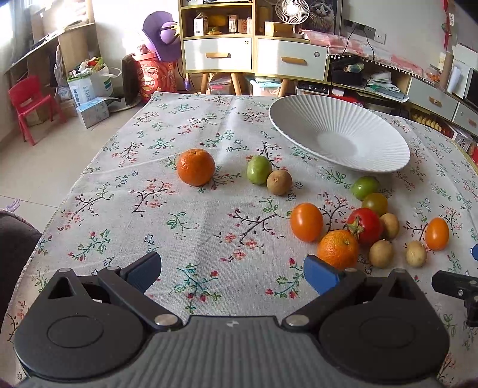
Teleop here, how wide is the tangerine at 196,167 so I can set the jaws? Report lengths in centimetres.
About 4.1 cm, judging by the image.

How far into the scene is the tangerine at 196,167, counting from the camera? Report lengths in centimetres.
Maybe 22.6 cm.

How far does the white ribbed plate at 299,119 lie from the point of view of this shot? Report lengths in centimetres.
Approximately 30.3 cm.

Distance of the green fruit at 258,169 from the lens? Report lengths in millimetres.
Its depth is about 231 mm.

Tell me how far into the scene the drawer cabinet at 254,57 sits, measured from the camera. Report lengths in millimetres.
945 mm, roughly.

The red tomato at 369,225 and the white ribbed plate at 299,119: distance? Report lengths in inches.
7.8 in or so.

